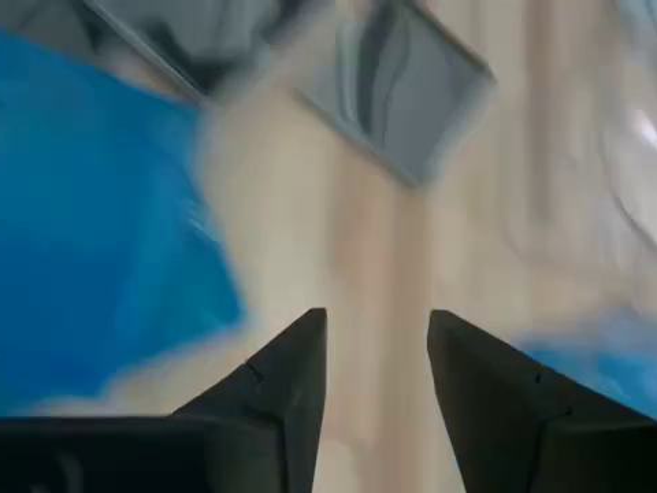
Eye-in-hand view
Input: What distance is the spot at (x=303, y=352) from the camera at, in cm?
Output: Approximately 8.0 centimeters
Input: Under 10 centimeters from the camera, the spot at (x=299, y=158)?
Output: No
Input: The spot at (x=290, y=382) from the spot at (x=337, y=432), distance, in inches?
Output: Approximately 8.9 inches
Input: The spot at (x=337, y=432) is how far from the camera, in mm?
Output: Approximately 274 millimeters
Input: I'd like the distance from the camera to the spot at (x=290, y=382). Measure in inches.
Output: Approximately 2.7 inches
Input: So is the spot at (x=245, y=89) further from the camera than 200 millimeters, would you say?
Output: Yes
